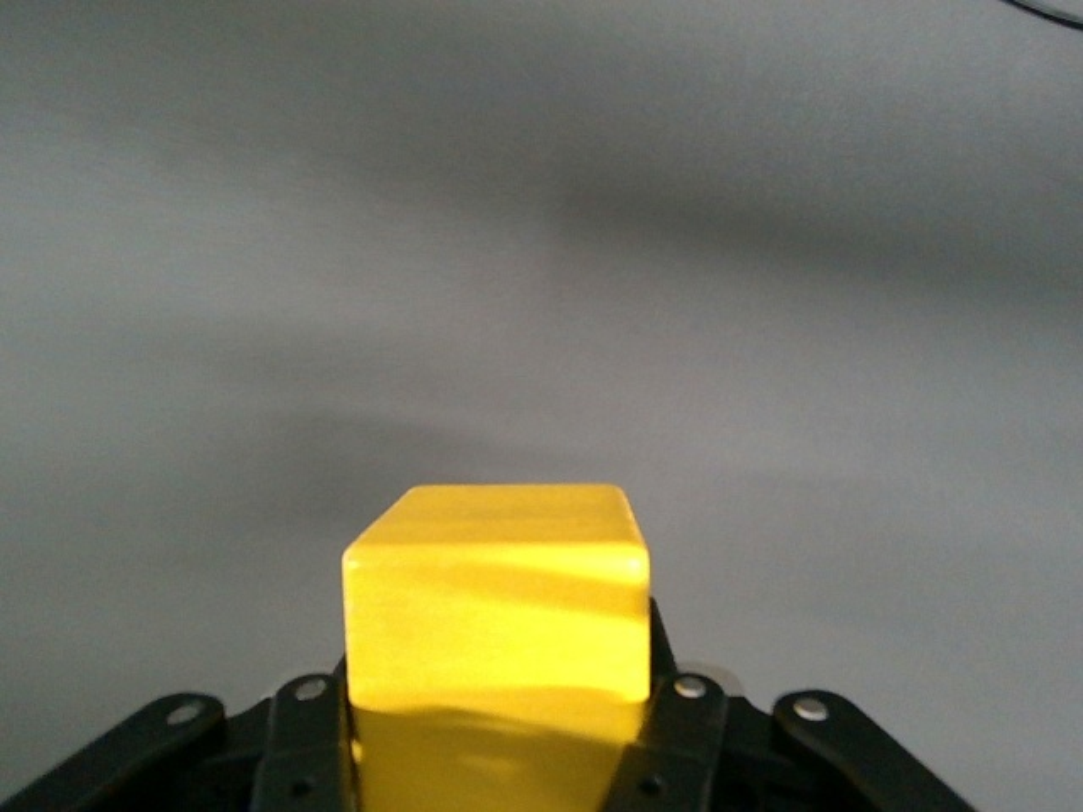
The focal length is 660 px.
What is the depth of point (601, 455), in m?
0.339
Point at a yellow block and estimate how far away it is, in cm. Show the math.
Position in the image: (498, 599)
Edge pixels: (347, 648), (648, 648)
Apparent span = 648 - 347 = 301 px
Physical span: about 4.8 cm
Distance = focal length * physical span / apparent span = 660 * 4.8 / 301 = 10.5 cm
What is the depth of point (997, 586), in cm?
35.9
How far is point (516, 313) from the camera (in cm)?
32.4
